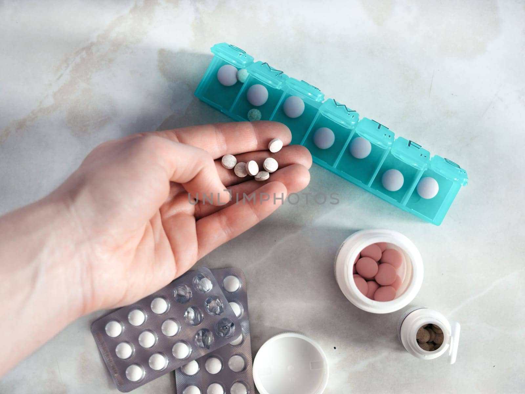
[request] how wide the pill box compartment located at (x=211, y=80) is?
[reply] 0.021 m
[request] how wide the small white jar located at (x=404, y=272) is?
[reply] 0.045 m
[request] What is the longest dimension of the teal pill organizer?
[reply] 0.147 m
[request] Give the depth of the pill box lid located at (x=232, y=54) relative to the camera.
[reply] 0.286 m
